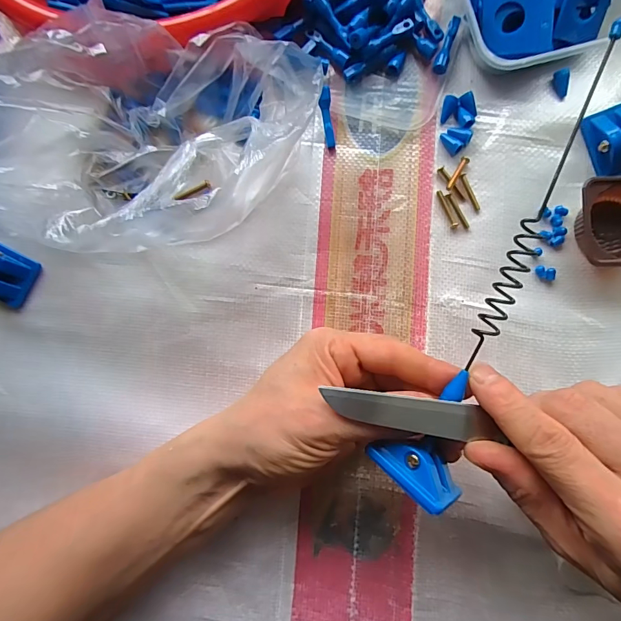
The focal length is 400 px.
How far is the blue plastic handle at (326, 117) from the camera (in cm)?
26.8
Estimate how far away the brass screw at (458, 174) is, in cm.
26.4
